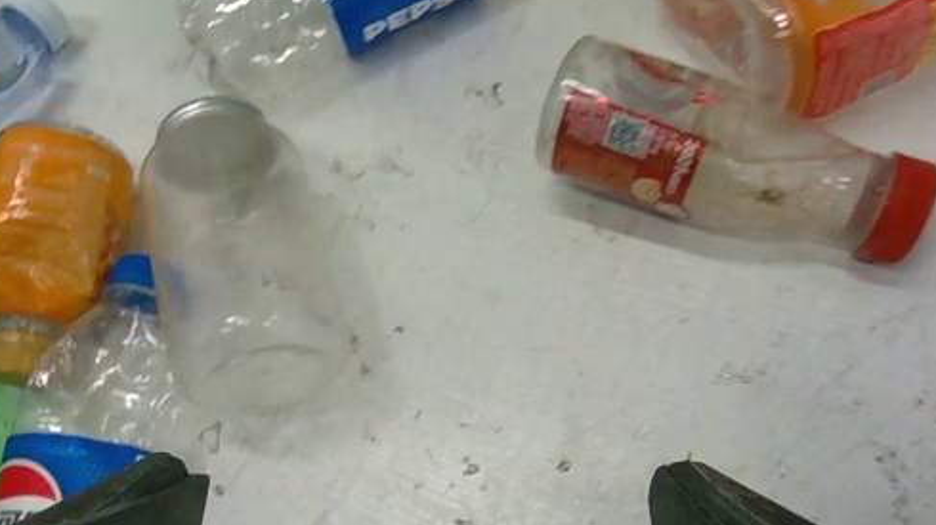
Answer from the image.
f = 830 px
Operator: Pulling the Pepsi bottle seen at (98,409) to centre it in the picture: is the trailing edge its left or right side?
Robot: left
Operator: For the quickest grab of the Pepsi bottle seen at (98,409), should the gripper parked at the right or left edge of the picture be used?
Robot: left
